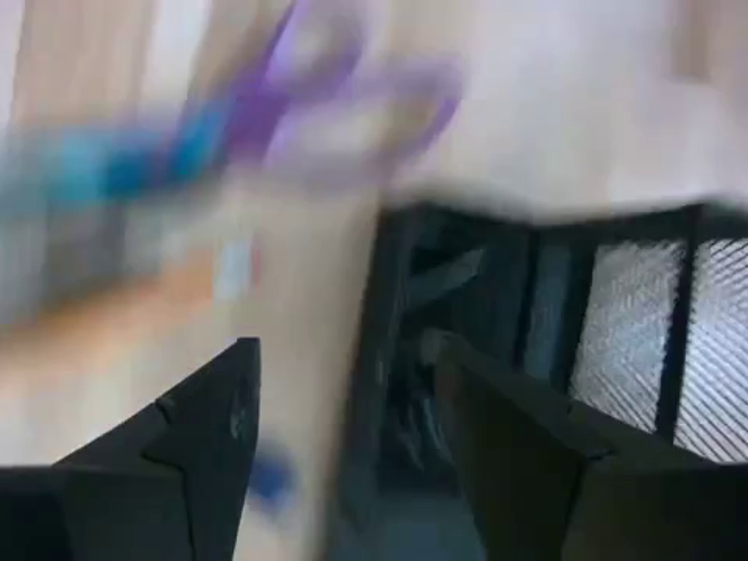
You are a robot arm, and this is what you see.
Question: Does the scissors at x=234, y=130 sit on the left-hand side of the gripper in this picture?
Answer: yes

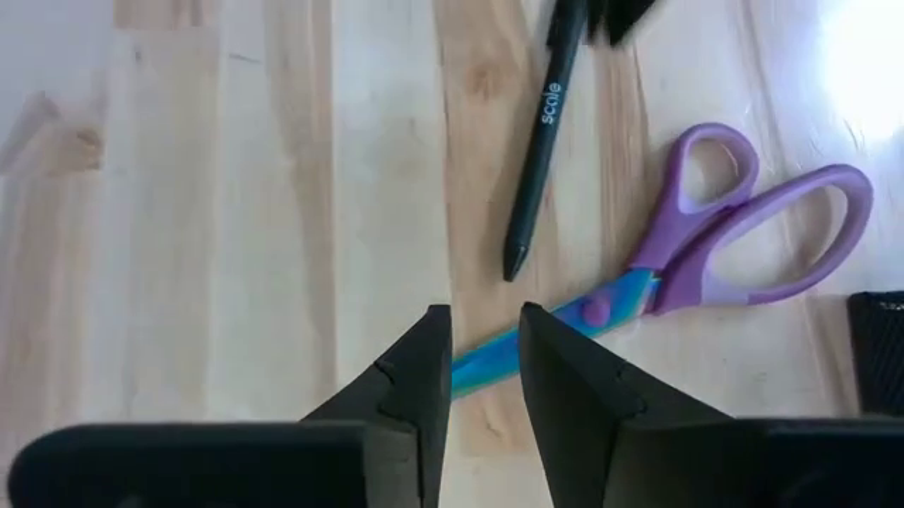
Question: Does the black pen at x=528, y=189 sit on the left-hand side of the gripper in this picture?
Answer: no

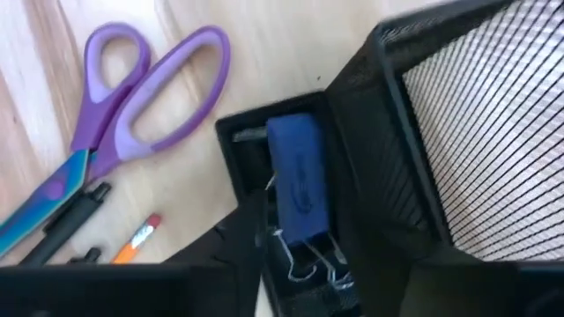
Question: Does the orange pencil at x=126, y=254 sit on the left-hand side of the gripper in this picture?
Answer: yes

